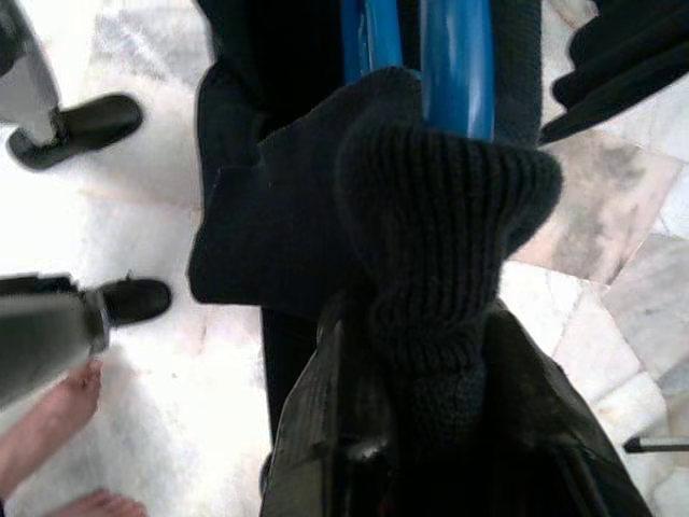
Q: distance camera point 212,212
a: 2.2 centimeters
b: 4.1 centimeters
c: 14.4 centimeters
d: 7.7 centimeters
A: c
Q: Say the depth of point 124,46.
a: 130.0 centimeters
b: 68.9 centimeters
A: b
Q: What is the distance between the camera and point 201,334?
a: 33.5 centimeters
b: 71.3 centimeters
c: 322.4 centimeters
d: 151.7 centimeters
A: b
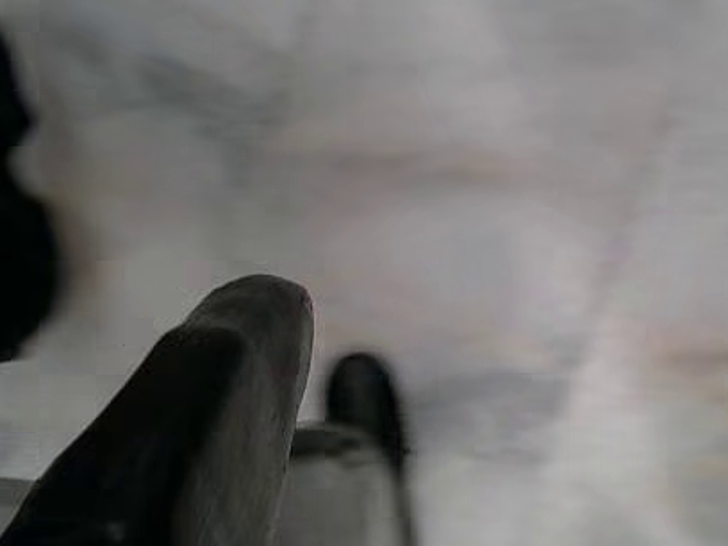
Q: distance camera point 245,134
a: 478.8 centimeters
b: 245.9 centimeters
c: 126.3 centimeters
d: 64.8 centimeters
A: d
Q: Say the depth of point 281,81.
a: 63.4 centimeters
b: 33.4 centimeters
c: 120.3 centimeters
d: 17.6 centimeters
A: a
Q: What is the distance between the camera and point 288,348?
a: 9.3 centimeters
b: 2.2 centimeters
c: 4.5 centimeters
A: a
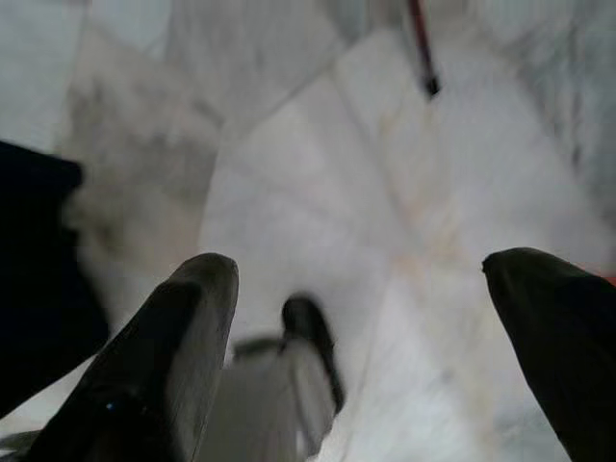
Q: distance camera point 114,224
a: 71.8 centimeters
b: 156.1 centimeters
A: a
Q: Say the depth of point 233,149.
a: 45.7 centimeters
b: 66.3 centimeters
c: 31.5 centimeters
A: b
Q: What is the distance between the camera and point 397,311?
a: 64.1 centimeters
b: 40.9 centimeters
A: a
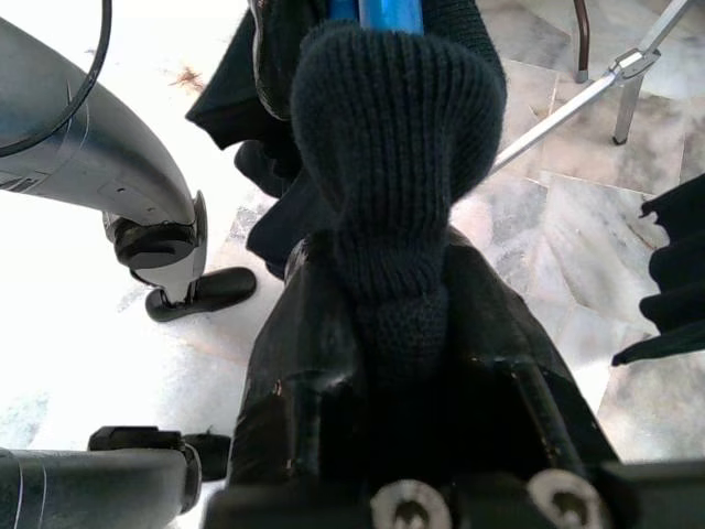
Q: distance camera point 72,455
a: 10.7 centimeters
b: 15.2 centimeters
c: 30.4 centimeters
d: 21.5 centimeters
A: c
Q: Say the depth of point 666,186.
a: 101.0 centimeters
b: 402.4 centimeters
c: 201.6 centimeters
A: a
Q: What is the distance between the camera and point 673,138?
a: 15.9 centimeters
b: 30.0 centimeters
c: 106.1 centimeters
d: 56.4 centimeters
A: c
